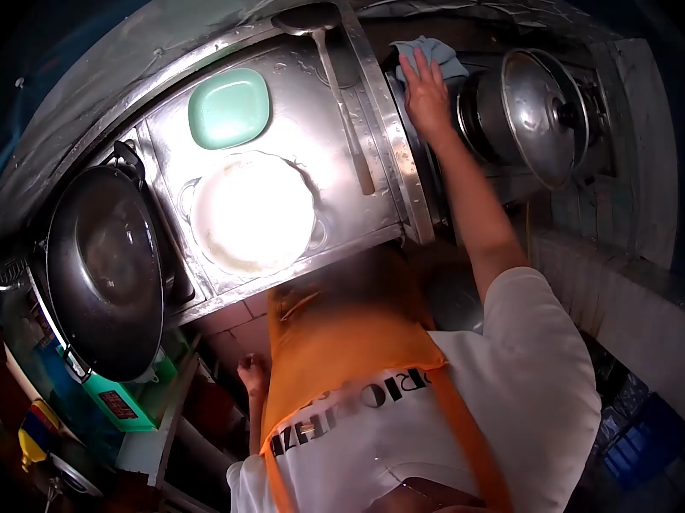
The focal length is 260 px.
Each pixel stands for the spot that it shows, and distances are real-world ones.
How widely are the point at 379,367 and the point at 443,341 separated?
3.23 inches

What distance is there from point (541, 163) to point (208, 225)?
518mm

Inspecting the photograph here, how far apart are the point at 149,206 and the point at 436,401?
0.564m

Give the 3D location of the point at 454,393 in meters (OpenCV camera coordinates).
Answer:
(0.094, 0.116, 0.188)

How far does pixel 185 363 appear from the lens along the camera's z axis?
106.4cm

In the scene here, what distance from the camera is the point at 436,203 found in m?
0.603

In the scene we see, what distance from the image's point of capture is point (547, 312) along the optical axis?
18.7 cm

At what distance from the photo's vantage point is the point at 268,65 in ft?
1.198

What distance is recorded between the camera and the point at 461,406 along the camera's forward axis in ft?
0.568

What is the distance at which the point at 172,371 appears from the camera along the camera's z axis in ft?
3.226

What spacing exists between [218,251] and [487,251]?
411 millimetres

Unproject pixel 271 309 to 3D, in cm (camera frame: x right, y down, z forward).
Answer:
(-16.9, 12.4, 60.2)

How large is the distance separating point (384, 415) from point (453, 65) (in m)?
0.581

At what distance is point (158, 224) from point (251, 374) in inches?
15.47

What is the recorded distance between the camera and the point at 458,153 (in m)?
0.342

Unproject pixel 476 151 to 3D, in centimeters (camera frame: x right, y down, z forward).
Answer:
(27.0, -21.9, 45.8)

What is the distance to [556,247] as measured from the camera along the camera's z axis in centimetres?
91.1

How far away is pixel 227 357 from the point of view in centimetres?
133.8
